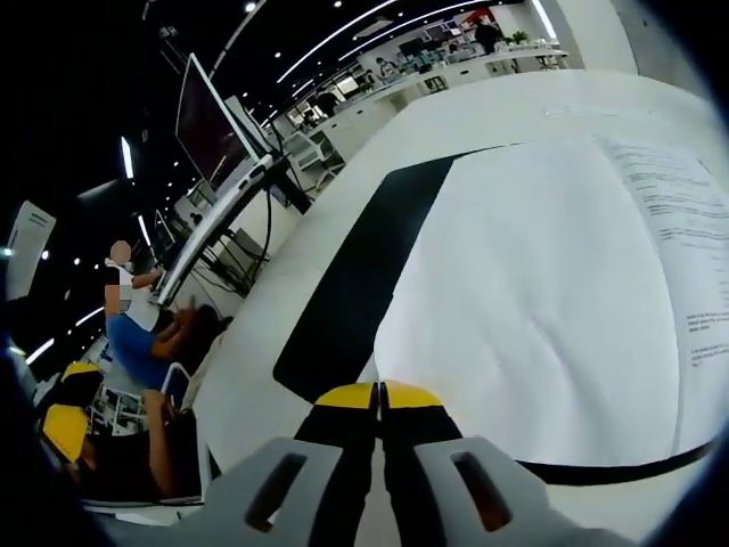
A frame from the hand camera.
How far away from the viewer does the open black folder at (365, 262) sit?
9.1 inches
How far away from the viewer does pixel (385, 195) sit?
11.9 inches
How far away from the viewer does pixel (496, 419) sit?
3.5 inches
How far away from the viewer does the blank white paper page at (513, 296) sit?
4.9 inches
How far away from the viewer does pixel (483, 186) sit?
8.0 inches
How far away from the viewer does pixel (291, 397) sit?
6.8 inches
